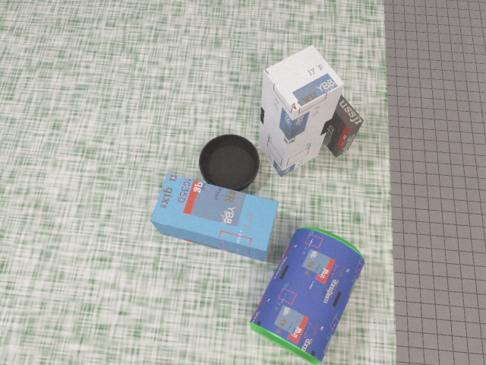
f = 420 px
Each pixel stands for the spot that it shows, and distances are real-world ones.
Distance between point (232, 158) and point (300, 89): 6.2 inches
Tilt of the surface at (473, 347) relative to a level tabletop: 0 deg
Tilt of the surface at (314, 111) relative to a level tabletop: 90 deg
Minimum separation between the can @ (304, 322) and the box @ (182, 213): 0.6 inches
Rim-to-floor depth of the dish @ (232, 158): 0.8 inches
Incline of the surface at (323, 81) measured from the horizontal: 0 deg
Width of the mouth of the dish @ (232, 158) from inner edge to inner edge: 2.6 inches
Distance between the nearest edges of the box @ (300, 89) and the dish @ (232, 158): 0.5 inches
